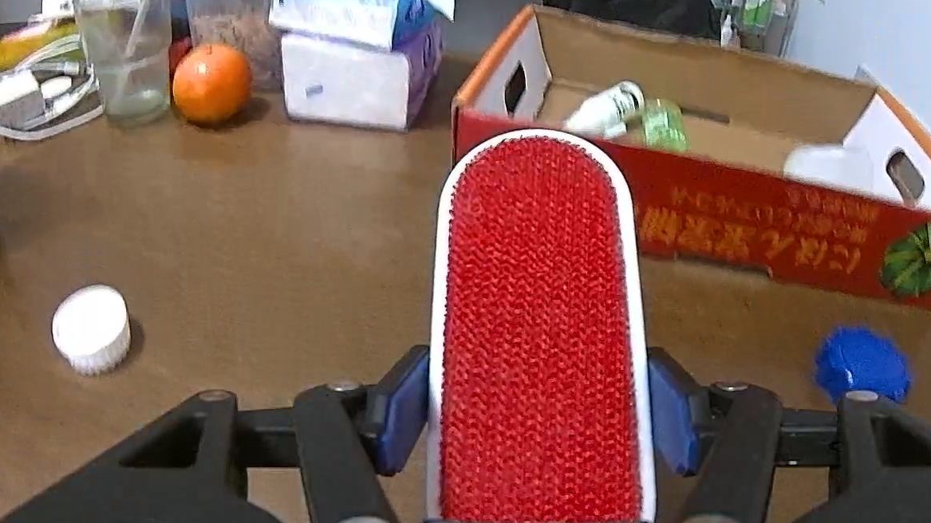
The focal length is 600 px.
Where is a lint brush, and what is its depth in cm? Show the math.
Pixel: (534, 319)
Opposite edges: (431, 327), (644, 327)
Size in pixels = 644 - 431 = 213 px
Real size ≈ 4.8 cm
Depth = focal length × real size / size in pixels = 600 × 4.8 / 213 = 13.5 cm
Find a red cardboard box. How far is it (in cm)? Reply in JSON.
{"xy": [743, 231], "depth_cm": 31.4}
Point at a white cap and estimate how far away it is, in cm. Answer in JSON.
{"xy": [90, 328], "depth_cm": 21.1}
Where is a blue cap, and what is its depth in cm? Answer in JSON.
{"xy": [861, 363], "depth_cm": 25.6}
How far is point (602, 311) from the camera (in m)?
0.134
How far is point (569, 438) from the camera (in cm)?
11.9
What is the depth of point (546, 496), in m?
0.113
